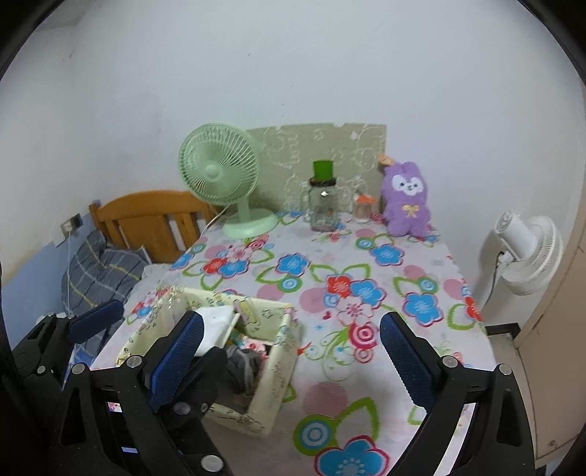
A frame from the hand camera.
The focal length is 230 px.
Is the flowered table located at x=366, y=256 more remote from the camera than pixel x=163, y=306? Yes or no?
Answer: Yes.
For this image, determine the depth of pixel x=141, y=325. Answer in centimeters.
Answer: I'd say 24.7cm.
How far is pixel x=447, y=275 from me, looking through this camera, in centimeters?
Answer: Approximately 40.9cm.
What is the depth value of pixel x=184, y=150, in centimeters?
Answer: That's 47.5cm.
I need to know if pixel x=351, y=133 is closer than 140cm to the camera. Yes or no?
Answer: Yes.
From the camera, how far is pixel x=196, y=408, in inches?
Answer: Pixel x=196, y=408 sits about 2.8in away.
